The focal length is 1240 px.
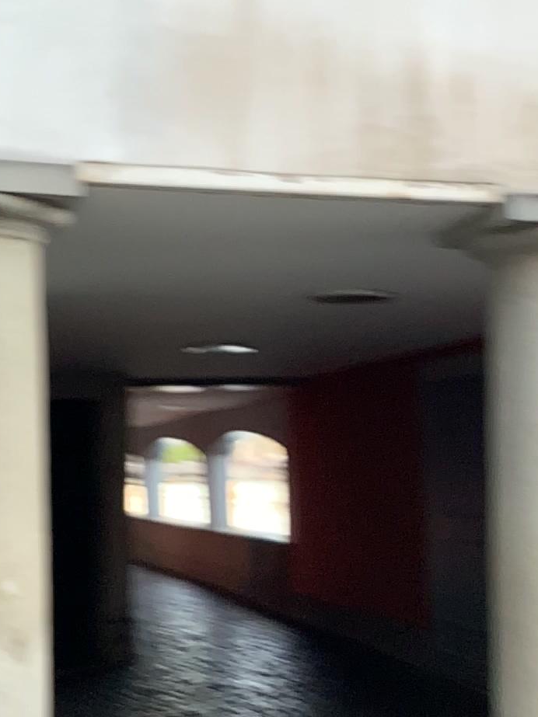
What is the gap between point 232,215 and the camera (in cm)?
362

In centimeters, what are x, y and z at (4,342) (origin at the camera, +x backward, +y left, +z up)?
(-305, 64, 4)

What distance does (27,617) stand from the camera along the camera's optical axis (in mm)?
2996

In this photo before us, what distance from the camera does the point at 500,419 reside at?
12.0ft

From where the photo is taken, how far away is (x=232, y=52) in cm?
328

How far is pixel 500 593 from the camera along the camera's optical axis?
3578mm

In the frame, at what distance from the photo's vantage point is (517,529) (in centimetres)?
357

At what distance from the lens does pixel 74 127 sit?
3150 mm

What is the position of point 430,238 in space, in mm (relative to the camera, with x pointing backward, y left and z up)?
(-3819, -497, 369)

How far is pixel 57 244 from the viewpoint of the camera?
161 inches

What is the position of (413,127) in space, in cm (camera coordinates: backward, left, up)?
(-340, -39, 63)

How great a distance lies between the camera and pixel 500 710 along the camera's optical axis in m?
3.53
